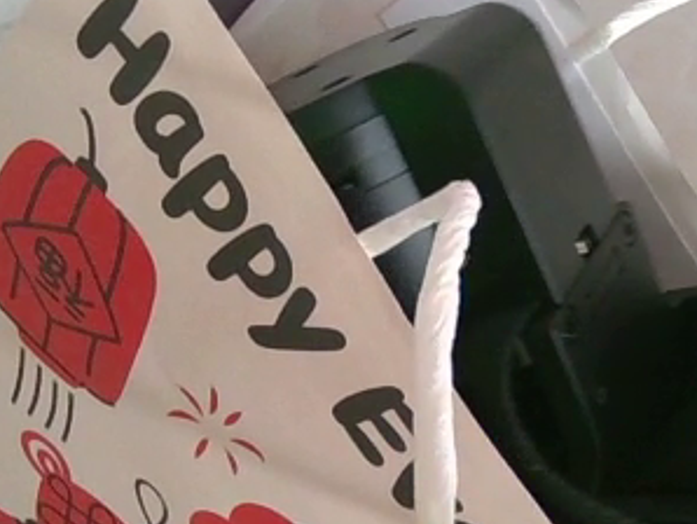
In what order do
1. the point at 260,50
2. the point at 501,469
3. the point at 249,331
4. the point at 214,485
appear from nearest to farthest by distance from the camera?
the point at 501,469
the point at 249,331
the point at 214,485
the point at 260,50

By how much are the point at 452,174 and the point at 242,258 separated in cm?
3.9

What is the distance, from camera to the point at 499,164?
0.513 feet

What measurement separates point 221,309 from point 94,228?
0.031 m

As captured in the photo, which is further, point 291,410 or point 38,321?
point 38,321

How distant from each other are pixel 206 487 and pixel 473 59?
0.106 m

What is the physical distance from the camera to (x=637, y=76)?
0.678 metres

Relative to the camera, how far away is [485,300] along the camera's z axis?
0.549ft

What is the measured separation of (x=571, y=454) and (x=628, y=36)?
22.86 inches

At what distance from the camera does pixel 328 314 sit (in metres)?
0.155

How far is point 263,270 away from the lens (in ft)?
0.525

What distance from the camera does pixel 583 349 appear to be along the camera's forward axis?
0.164 metres

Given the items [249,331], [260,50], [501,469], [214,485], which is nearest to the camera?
[501,469]

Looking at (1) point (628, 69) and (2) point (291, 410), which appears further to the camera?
(1) point (628, 69)

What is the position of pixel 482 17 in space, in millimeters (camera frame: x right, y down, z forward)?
(25, -45, 172)

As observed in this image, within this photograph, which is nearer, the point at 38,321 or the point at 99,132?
the point at 99,132

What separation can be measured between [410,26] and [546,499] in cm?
9.4

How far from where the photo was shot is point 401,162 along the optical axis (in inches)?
6.44

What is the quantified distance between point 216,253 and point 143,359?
38 millimetres

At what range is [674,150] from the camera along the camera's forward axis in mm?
665

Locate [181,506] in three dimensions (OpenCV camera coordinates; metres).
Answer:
(-0.038, 0.056, 0.208)

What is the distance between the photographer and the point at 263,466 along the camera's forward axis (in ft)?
0.600

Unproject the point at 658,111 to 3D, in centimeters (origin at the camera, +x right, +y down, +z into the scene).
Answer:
(22.9, -11.2, 67.0)
